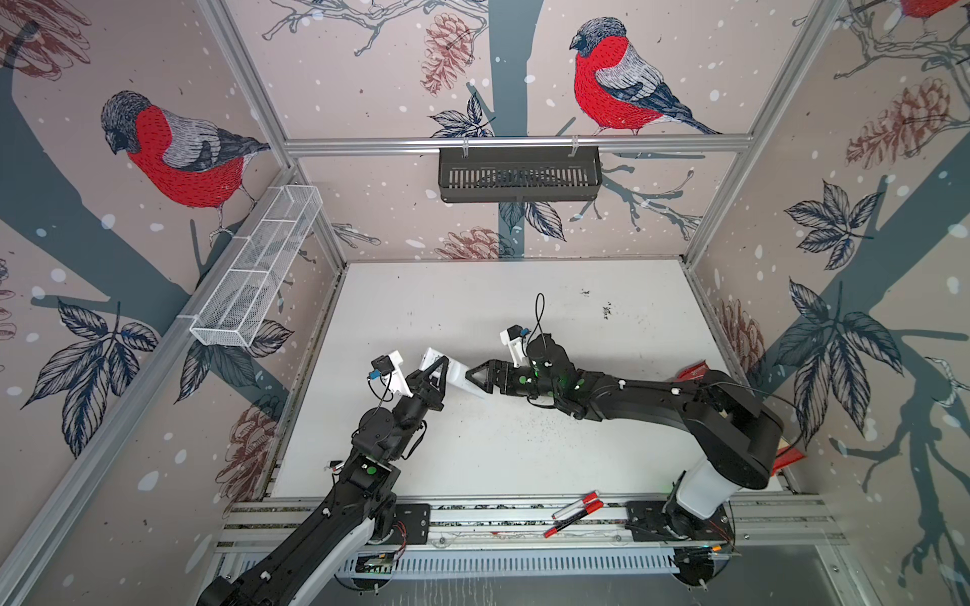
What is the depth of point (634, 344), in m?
1.042
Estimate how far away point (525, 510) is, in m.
0.775
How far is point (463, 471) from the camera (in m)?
0.821
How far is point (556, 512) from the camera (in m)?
0.769
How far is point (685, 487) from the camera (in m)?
0.611
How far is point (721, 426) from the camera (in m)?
0.456
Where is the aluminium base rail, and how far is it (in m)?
(532, 539), 0.735 m
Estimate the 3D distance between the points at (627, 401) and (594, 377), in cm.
9.4
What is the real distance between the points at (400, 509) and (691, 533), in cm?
55.6
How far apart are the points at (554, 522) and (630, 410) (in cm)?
35.5
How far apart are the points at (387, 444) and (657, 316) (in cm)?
83.7
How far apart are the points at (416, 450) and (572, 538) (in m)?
0.363
